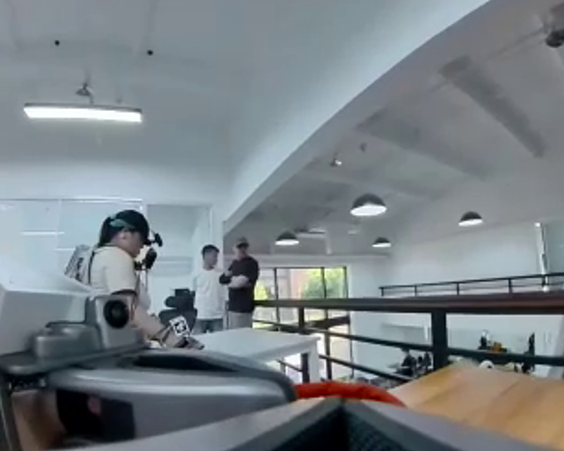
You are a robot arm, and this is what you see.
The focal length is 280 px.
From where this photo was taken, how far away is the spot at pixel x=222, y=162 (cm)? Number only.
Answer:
394.7
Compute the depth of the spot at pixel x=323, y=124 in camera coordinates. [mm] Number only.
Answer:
1825
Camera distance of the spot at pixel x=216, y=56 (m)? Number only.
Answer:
2.678
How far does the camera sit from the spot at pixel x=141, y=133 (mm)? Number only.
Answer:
3528
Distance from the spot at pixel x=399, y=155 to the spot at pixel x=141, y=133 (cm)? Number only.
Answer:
379.3
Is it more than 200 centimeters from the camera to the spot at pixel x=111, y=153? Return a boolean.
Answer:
True
